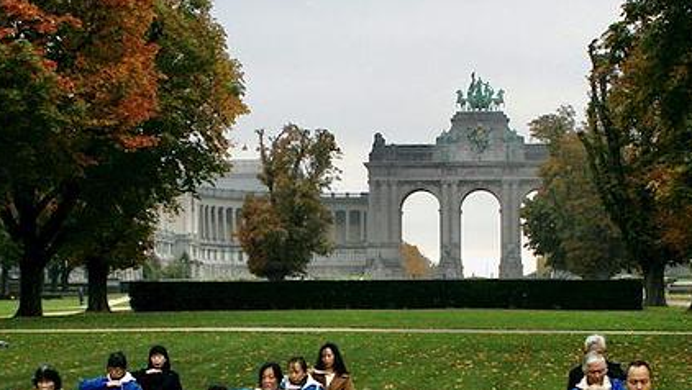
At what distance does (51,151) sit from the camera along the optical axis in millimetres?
39894

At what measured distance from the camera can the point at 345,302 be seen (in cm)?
5951

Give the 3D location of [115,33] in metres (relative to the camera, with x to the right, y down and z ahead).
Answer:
(-7.16, -5.00, 42.63)

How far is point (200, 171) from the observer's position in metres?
55.3

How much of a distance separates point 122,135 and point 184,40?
10.1 metres

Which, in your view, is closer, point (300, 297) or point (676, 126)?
point (676, 126)

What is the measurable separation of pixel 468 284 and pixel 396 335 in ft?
84.6

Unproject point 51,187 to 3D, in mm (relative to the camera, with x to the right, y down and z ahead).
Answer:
(-10775, -274, 49847)

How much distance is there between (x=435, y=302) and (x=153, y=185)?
14845 millimetres

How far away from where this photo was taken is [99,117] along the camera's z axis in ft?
138

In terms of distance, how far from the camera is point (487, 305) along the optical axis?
198 feet

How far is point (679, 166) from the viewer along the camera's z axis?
1707 inches

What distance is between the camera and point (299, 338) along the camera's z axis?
3384 cm

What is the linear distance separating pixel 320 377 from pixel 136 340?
16.0 meters

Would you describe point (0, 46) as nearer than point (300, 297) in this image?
Yes

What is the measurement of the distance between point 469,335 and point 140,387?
815 inches

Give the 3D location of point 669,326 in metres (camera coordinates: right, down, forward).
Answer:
(9.70, 3.98, 41.63)

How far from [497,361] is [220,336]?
9394 mm

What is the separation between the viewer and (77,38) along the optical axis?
4181 cm

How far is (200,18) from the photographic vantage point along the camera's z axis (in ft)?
190
